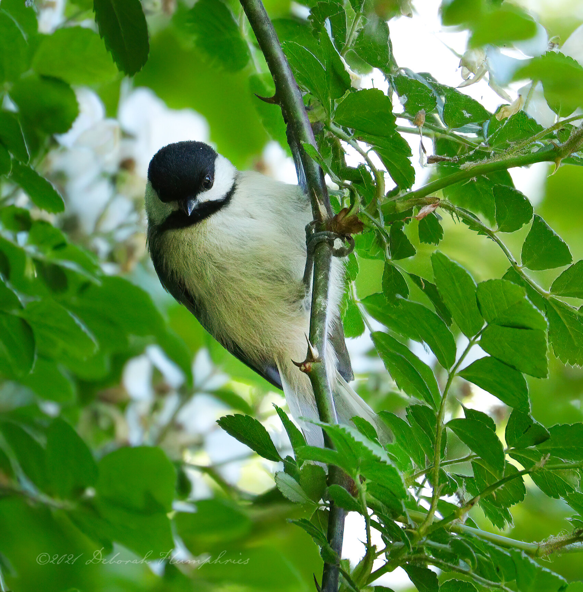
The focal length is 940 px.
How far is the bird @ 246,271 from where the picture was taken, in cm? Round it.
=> approx. 26 cm
